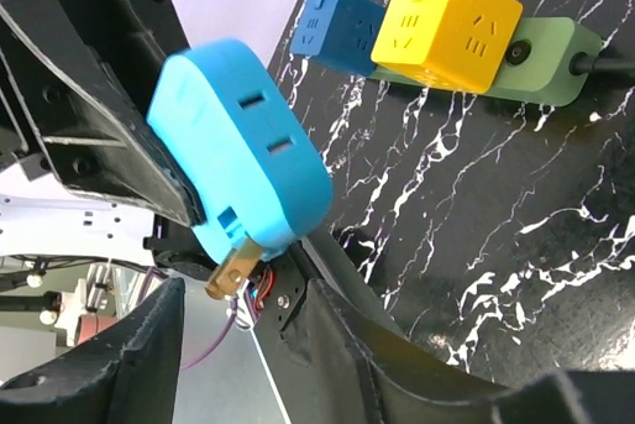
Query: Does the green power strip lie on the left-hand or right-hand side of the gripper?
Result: Right.
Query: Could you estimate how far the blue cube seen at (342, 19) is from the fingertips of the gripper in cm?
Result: Around 32.5 cm.
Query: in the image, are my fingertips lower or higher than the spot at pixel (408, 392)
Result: Higher.
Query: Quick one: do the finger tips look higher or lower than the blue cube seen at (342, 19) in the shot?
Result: Lower.
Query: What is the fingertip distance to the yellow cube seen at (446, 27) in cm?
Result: Around 22.9 cm.
